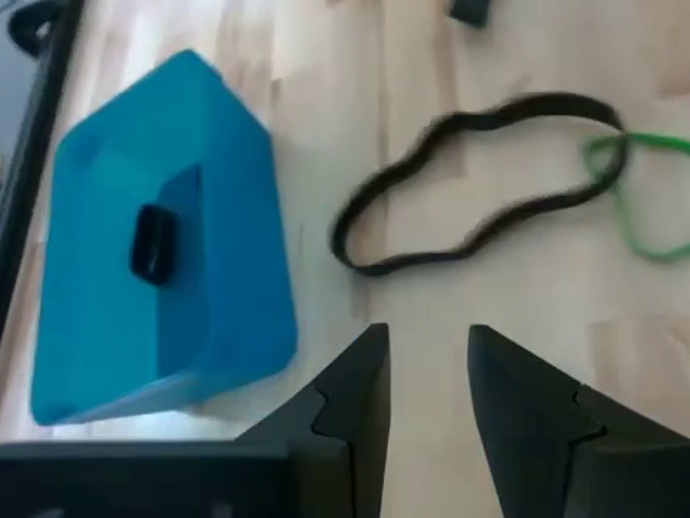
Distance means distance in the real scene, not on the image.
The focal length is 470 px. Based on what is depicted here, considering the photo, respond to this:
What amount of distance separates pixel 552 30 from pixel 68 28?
509mm

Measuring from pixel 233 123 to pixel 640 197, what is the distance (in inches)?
8.40

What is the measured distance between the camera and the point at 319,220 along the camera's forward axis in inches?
10.69

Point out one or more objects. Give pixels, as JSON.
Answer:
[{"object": "green band", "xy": [664, 194]}, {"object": "long black band", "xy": [477, 182]}]

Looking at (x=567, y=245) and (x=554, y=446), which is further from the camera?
(x=567, y=245)

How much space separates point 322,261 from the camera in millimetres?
262

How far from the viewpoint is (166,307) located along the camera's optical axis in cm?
31.5

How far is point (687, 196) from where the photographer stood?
174mm

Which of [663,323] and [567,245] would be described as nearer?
[663,323]

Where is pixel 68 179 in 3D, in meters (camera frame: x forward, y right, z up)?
(0.312, -0.175, 0.051)

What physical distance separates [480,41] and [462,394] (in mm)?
187

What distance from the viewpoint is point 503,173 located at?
220 mm

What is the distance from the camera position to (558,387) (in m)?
0.071

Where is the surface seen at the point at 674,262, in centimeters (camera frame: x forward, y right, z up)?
(17.0, 12.9, -0.1)

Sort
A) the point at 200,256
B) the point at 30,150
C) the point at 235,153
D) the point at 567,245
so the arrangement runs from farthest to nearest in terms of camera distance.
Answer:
the point at 30,150, the point at 200,256, the point at 235,153, the point at 567,245

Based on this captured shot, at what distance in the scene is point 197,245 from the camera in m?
0.319

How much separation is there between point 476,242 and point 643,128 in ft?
0.285

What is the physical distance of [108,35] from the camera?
488mm
